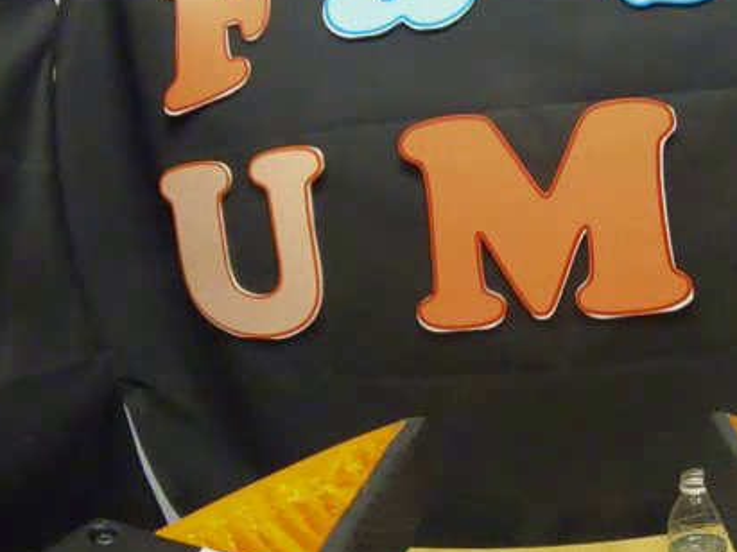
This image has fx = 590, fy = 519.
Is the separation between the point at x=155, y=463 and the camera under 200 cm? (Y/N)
Y

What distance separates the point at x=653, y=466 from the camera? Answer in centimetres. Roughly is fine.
Its depth is about 68 cm.

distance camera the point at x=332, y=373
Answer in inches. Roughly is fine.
The depth is 34 in.

